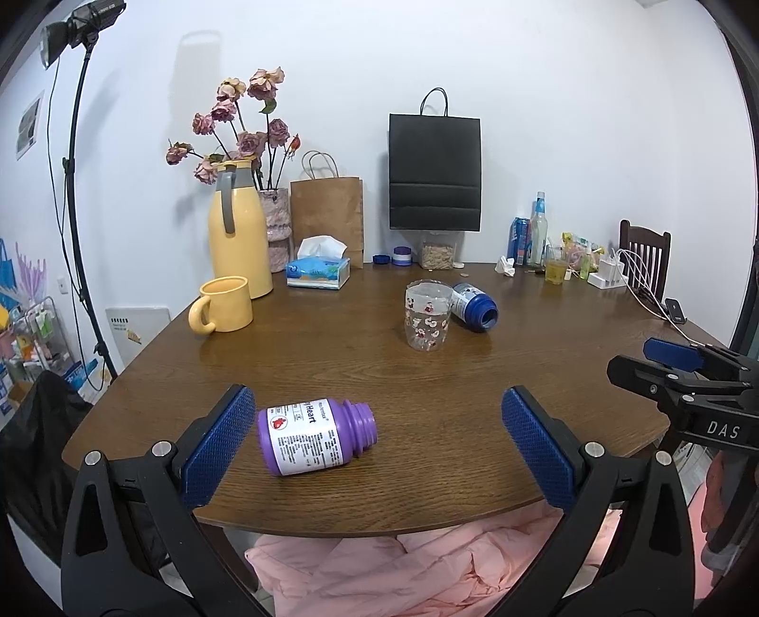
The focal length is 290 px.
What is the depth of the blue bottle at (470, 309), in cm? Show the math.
Actual size ≈ 6.3 cm
Edges: (462, 321), (483, 291)
Apparent size = sqrt((483 - 462)^2 + (321 - 291)^2) = 37 px
Distance from the camera = focal length * actual size / apparent size = 290 * 6.3 / 37 = 49.4 cm
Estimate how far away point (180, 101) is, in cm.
62.9
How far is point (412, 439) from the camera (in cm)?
27.0
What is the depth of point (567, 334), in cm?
47.4
